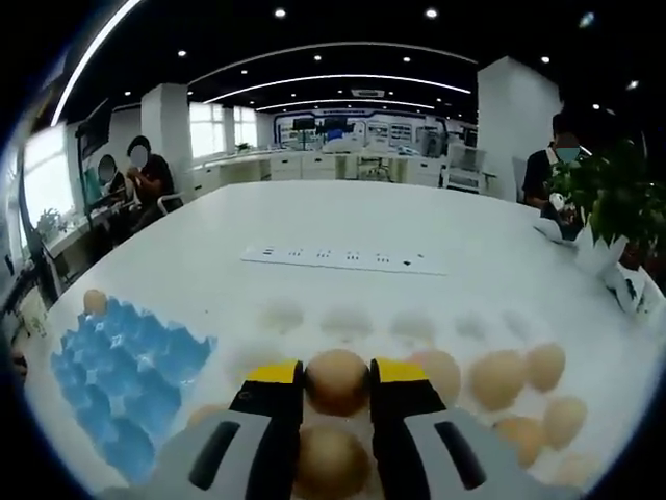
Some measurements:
- true distance the point at (410, 177) to the point at (472, 280): 2299 mm
- the point at (181, 152)/the point at (410, 177) closer to camera: the point at (410, 177)
- depth to the point at (239, 366): 125 mm
